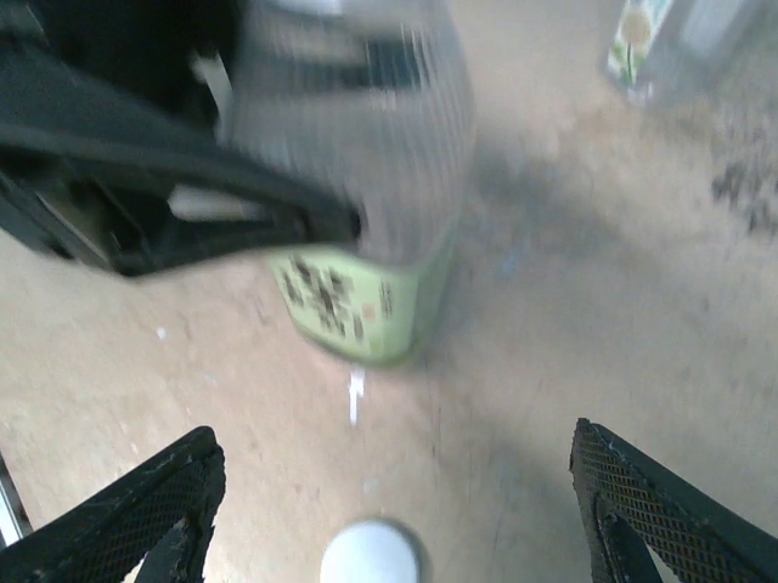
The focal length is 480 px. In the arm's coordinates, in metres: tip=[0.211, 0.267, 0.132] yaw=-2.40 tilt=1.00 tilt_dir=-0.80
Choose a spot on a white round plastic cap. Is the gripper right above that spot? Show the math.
White round plastic cap: pixel (371, 552)
Where the gripper would land: (414, 508)
Offset right in the picture ~ -0.018 m
Offset up in the picture ~ -0.017 m
Picture right, in the arm's axes = (cos(yaw), sin(yaw)) = (cos(-2.40), sin(-2.40)) = (-0.737, -0.675)
Picture up, in the arm's axes = (-sin(yaw), cos(yaw)) = (0.675, -0.737)
Move = offset right * picture right + offset up * picture up = -0.018 * (-0.737, -0.675) + (-0.017) * (0.675, -0.737) = (0.002, 0.025) m
Target = tip + move = (0.211, 0.267) + (0.002, 0.025) = (0.213, 0.292) m
Length of the move = sqrt(0.002**2 + 0.025**2) = 0.025 m
Lined up (within 0.02 m)? 0.025 >= 0.02, so no
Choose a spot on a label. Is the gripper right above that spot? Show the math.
Label: pixel (627, 43)
Where the gripper would land: (414, 508)
Offset right in the picture ~ 0.137 m
Offset up in the picture ~ 0.252 m
Picture right, in the arm's axes = (cos(yaw), sin(yaw)) = (cos(-2.40), sin(-2.40)) = (-0.737, -0.675)
Picture up, in the arm's axes = (-sin(yaw), cos(yaw)) = (0.675, -0.737)
Move = offset right * picture right + offset up * picture up = 0.137 * (-0.737, -0.675) + 0.252 * (0.675, -0.737) = (0.069, -0.278) m
Target = tip + move = (0.211, 0.267) + (0.069, -0.278) = (0.280, -0.011) m
Length of the move = sqrt(0.069**2 + (-0.278)**2) = 0.286 m
Lined up (within 0.02 m)? 0.286 >= 0.02, so no
